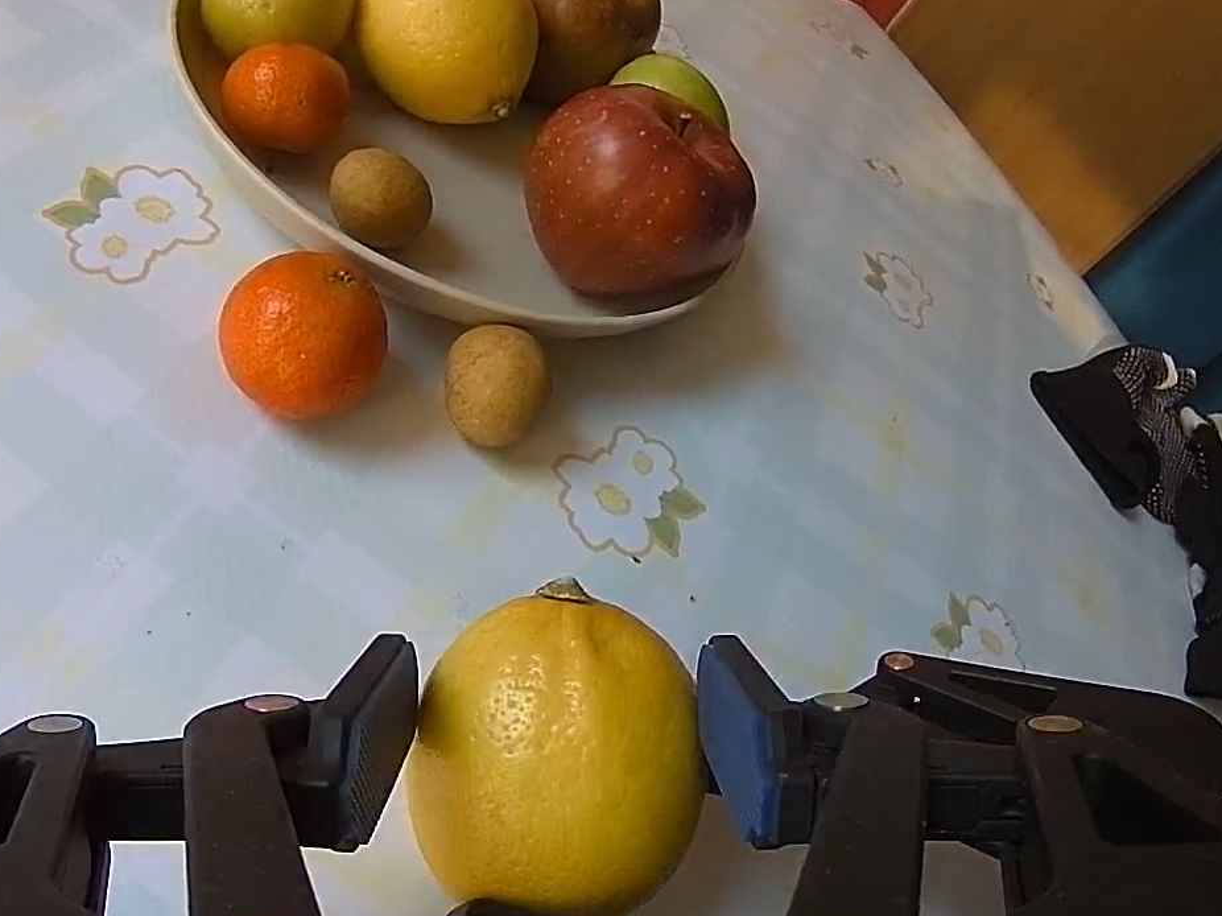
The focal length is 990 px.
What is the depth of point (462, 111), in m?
0.284
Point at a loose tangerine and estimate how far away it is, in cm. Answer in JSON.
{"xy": [305, 335], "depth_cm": 20.4}
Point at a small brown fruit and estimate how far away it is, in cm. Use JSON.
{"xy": [496, 386], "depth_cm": 23.1}
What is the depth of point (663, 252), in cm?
25.9
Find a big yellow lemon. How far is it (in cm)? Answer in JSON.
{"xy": [560, 801], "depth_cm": 13.5}
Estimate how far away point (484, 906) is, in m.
0.140
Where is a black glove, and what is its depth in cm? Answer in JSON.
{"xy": [1167, 458], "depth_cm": 41.6}
